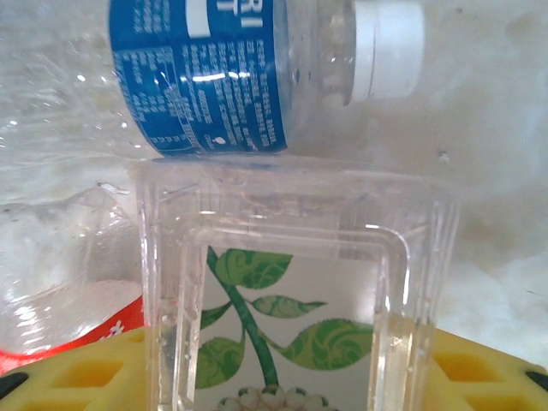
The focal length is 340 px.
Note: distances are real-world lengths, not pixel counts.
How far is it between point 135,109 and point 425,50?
4.60 inches

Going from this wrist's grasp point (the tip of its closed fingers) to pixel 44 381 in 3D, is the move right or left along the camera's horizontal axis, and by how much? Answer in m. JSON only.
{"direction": "left", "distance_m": 0.043}

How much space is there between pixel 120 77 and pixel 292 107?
4.9 cm

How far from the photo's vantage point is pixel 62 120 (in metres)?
0.17

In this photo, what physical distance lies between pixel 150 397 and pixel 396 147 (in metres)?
0.12

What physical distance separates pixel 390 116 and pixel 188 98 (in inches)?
3.44

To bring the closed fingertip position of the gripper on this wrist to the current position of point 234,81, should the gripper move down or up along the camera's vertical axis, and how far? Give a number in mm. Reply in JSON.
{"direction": "up", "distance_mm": 70}

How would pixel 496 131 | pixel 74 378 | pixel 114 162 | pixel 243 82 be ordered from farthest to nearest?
pixel 114 162 → pixel 496 131 → pixel 243 82 → pixel 74 378

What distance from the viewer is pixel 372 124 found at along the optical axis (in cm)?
14.3

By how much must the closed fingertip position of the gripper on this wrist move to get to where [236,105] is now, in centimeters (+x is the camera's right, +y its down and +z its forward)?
(-1.1, -6.4, 0.1)

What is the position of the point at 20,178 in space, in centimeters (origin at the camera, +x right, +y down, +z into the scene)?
(-12.9, -1.6, 16.9)

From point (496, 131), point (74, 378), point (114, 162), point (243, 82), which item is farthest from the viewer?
point (114, 162)

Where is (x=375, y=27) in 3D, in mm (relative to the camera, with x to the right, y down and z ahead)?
(30, -53, 97)

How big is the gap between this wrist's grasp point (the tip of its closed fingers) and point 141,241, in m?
0.09

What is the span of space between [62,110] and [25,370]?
13.9 cm

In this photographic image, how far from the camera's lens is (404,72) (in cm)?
10.1

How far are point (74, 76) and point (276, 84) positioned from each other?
0.12 meters

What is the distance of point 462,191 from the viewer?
13.8 cm

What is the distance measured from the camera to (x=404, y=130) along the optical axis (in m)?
0.14

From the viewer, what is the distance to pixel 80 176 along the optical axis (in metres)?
0.16

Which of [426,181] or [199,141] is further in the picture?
[426,181]

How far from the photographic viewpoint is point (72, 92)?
0.535 ft

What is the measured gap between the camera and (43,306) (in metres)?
0.10

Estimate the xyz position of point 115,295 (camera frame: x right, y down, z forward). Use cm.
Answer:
(-5.7, 3.1, 12.0)

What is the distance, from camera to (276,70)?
0.294 feet

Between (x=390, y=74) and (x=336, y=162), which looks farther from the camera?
(x=336, y=162)

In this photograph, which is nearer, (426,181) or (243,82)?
(243,82)
